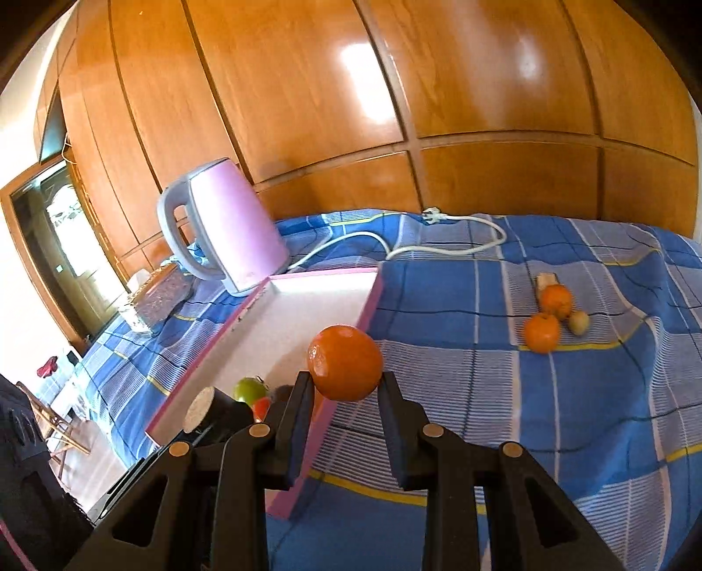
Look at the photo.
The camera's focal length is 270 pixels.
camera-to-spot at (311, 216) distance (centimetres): 57
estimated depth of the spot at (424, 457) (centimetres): 7
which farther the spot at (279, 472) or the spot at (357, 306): spot at (357, 306)
